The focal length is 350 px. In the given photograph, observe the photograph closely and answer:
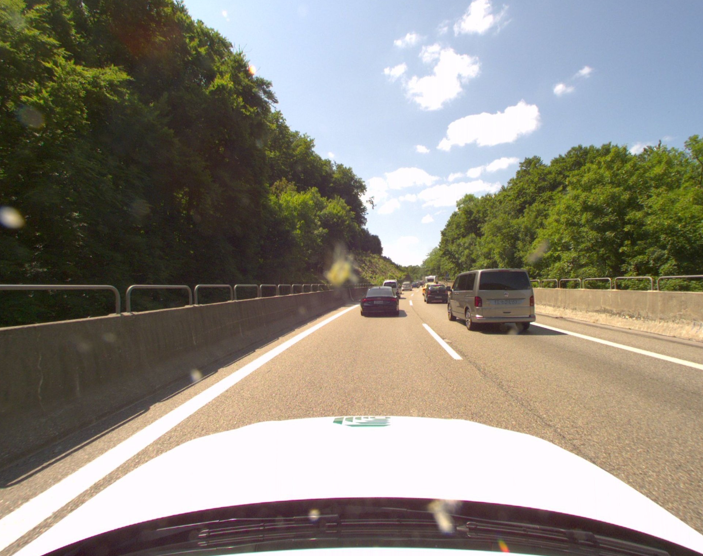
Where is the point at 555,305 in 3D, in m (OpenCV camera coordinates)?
(9.15, 1.21, 15.70)

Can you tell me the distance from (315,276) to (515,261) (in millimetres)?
46910

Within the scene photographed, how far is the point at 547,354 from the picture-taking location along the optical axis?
7.08 meters

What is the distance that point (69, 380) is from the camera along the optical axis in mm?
3878

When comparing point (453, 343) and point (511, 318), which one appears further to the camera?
point (511, 318)

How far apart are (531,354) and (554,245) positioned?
26272 mm

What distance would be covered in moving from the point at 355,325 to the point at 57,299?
59.4ft

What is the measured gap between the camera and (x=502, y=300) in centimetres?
986

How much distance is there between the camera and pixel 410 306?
23.1 m

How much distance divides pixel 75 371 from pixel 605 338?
35.2 feet

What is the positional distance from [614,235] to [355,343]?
17.2 m

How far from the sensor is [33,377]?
11.5ft

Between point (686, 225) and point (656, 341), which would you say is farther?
point (686, 225)

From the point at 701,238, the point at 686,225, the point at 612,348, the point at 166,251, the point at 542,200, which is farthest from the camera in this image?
the point at 542,200

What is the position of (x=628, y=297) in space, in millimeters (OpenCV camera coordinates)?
(8706, 598, 10939)

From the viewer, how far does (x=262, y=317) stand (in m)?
10.4

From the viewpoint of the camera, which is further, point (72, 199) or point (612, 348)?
point (72, 199)

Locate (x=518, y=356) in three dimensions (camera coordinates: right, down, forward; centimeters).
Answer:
(337, 155, 704)

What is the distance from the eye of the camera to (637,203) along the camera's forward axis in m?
19.1

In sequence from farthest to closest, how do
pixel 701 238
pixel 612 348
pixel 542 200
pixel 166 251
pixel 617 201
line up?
pixel 542 200 > pixel 166 251 > pixel 617 201 > pixel 701 238 > pixel 612 348

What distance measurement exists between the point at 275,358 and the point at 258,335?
2.45 meters

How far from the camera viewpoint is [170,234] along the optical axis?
2818cm

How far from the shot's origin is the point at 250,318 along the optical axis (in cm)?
946
